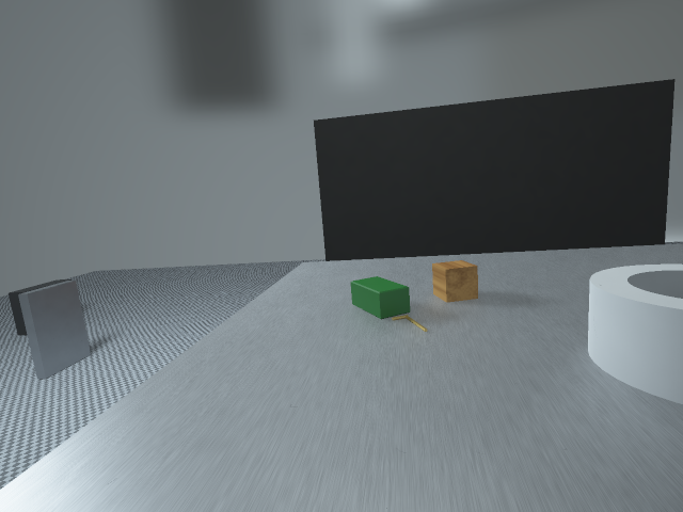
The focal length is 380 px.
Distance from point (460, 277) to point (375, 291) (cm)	9.2 centimeters
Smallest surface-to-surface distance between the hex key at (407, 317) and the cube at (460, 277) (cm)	5.6 centimeters
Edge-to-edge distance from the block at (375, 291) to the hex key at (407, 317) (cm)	0.6 centimeters
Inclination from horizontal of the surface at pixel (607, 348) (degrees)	90°
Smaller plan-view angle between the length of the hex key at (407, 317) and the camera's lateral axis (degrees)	75°
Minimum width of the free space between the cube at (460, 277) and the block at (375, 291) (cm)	4.6 centimeters
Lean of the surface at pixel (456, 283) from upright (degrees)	0°
